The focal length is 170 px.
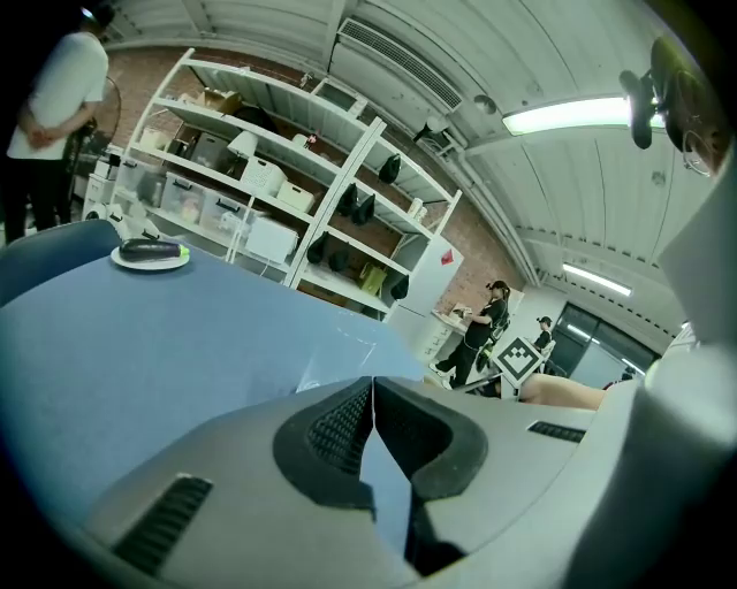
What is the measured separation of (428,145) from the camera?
1604mm

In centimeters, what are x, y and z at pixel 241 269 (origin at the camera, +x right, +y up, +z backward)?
(-35.2, 6.1, -41.1)

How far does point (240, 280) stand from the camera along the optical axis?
36.4cm

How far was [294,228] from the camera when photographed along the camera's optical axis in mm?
1612

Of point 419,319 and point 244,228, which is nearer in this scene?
point 244,228

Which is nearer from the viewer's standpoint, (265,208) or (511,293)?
(265,208)

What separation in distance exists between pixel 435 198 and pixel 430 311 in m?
1.220

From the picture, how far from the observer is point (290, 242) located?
3.682ft

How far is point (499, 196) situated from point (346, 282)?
2665mm

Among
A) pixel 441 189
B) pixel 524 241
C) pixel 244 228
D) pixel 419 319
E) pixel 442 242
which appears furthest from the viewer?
pixel 524 241

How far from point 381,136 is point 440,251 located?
1454 millimetres

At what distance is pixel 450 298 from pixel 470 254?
0.778 meters

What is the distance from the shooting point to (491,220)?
87.94 inches

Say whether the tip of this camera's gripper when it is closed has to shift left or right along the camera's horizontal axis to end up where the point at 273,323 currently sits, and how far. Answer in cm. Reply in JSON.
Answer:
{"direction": "left", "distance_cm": 19.1}

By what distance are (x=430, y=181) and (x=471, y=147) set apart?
2.966ft

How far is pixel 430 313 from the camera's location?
6.836ft

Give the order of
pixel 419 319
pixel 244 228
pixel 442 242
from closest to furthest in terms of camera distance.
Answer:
pixel 244 228, pixel 442 242, pixel 419 319

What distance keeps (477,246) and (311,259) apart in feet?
8.434

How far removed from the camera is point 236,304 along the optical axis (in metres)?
0.286

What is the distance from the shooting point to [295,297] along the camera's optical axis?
0.451 metres

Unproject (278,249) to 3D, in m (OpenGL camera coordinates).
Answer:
(-0.634, 0.298, -1.107)

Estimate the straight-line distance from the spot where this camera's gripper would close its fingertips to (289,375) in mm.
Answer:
180

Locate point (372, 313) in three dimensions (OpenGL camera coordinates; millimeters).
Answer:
(35, -244, -1925)

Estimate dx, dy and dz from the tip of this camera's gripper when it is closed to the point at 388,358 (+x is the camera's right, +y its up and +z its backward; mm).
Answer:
(42, -120, -321)

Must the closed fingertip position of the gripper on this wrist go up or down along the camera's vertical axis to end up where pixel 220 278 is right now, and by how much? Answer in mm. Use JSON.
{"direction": "up", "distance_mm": 82}

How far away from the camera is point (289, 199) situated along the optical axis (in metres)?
1.083
